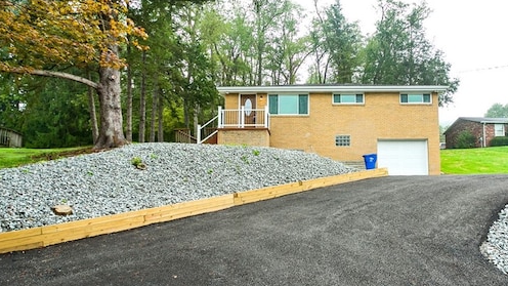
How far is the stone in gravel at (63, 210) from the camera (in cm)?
467.6
